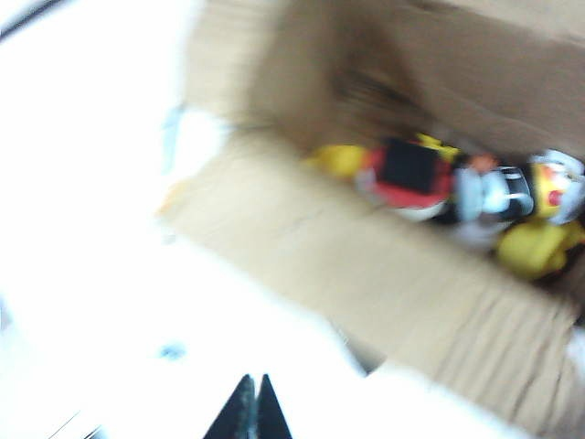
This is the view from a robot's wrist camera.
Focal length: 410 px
point-to-point distance the spot at 270,409–the doll located at 512,196	8 inches.
distant one of the spot at 164,342, the spot at 459,62	The spot at 164,342.
the spot at 374,257 vs the doll located at 512,196 nearer	The spot at 374,257.
measured depth of the spot at 270,409	3 inches.
Euclidean distance the spot at 569,157 to the spot at 459,62	3 inches.
distance to the spot at 156,65 minus distance to the spot at 296,97	5 inches.
measured depth of the spot at 569,157	9 inches.
the spot at 164,342 distance from the spot at 296,97	7 inches.
